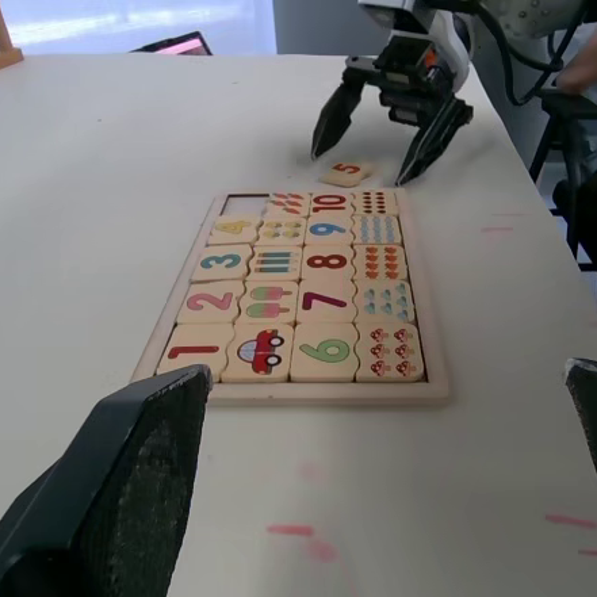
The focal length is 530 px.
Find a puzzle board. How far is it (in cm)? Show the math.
Position in the image: (299, 297)
Endpoints: (169, 297), (429, 297)
Size in the image = 429 - 169 = 260 px
Real size: about 12.9 cm
Distance from the camera = focal length * real size / size in the image = 530 * 12.9 / 260 = 26.3 cm
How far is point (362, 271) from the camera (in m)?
0.279
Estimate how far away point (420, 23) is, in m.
0.352
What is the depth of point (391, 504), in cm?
17.6
